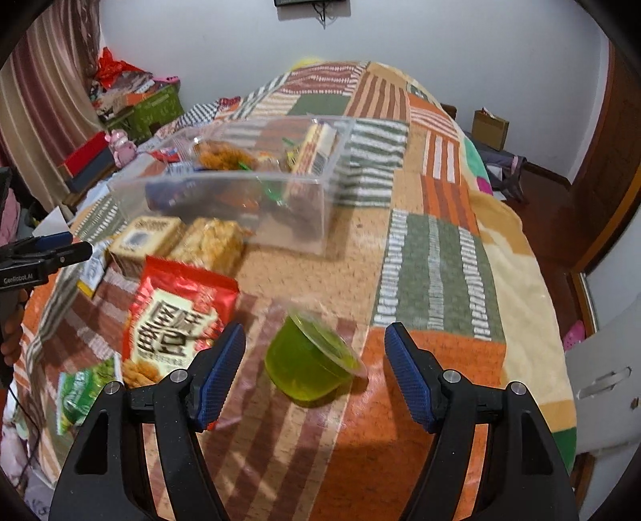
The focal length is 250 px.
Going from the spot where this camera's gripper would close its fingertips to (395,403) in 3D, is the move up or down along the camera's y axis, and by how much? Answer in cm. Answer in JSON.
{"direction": "down", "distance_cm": 4.5}

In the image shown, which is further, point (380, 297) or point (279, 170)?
point (279, 170)

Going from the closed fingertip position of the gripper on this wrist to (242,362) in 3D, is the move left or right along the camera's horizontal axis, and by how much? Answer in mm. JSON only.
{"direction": "left", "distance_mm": 46}

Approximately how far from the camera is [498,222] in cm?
23.8

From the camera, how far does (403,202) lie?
9.39 inches

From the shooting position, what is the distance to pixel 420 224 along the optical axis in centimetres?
21.6

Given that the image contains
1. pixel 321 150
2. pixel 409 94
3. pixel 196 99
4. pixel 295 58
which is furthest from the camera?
pixel 196 99

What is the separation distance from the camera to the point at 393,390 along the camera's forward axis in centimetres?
13.0

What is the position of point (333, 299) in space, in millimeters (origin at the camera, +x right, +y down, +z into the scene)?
(14, 24, 175)

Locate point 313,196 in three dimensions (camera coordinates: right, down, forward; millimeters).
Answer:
(0, -47, 163)

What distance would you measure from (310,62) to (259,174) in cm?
152.5

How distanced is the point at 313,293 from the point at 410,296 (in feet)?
0.232

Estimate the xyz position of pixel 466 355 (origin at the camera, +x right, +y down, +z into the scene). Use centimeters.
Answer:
(9.9, 5.8, 13.1)

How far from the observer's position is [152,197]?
0.669 feet

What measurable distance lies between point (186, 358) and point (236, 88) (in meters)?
1.810

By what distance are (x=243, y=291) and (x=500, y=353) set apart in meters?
0.195

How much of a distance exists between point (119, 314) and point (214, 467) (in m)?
0.157

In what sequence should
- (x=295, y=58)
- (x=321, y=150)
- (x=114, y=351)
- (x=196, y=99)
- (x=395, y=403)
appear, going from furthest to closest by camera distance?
1. (x=196, y=99)
2. (x=295, y=58)
3. (x=321, y=150)
4. (x=114, y=351)
5. (x=395, y=403)

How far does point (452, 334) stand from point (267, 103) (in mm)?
543

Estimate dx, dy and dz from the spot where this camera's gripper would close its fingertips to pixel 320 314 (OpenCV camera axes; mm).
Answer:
(4, -4, 37)

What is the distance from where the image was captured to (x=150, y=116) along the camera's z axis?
1.145 m

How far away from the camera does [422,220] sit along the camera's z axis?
8.66 inches

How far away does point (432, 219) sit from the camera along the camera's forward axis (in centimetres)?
22.0

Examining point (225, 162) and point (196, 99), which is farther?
point (196, 99)

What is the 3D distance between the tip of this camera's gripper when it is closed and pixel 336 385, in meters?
0.030

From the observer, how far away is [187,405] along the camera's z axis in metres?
0.062

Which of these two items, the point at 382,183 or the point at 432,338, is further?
the point at 382,183
